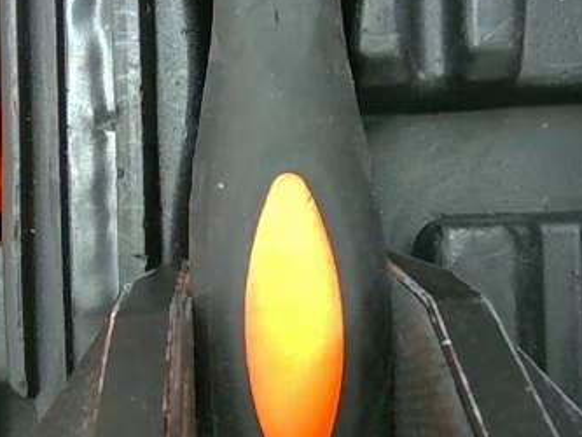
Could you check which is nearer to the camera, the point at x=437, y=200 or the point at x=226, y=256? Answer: the point at x=226, y=256
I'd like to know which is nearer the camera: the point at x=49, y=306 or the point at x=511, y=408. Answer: the point at x=511, y=408
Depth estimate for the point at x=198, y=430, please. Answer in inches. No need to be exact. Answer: approximately 3 inches
